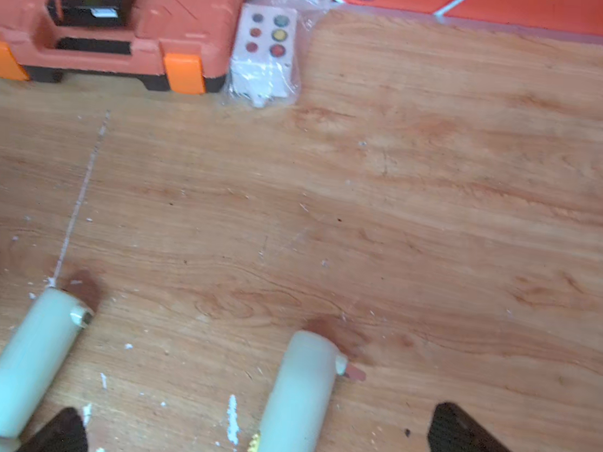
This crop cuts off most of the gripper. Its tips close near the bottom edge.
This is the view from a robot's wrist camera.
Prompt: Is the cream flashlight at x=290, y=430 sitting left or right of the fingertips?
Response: right

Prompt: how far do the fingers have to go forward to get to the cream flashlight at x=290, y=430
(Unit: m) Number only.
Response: 0.080

